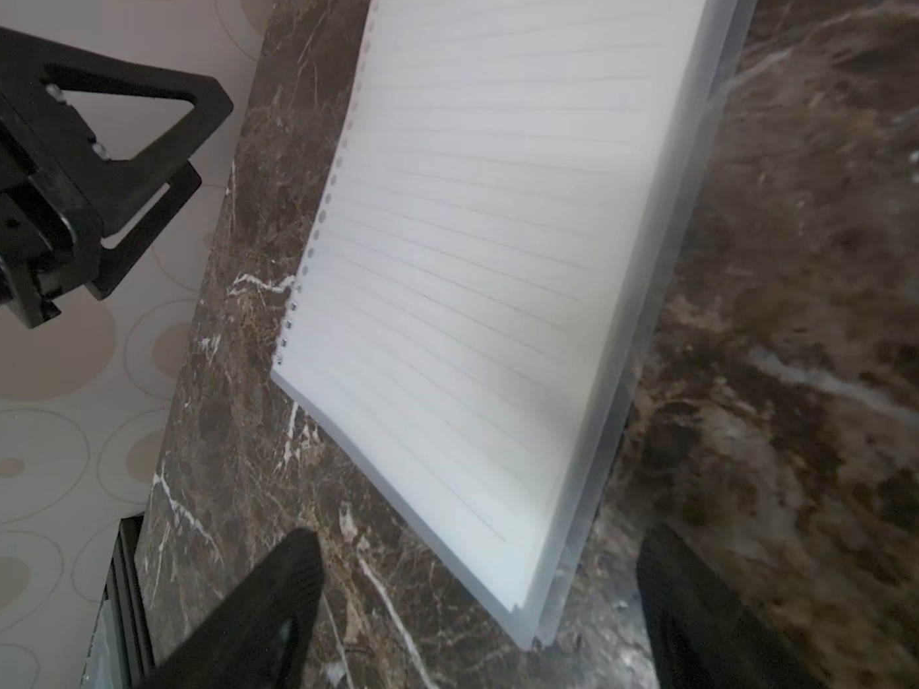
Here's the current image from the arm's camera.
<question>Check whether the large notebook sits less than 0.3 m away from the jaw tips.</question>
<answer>yes</answer>
